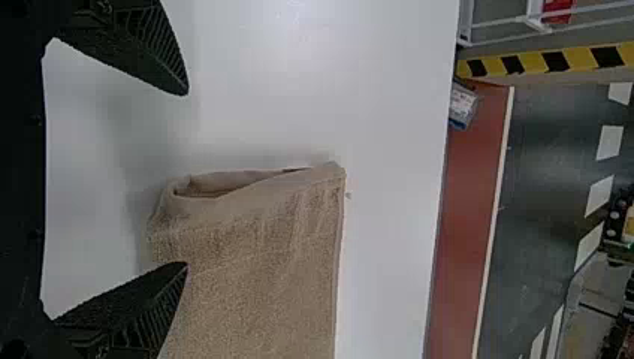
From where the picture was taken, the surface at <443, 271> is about 2252 millimetres away.
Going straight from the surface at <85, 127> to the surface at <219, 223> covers 98 millimetres.
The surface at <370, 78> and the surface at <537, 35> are 1721 millimetres apart.
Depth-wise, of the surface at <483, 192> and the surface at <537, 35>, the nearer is the surface at <537, 35>.
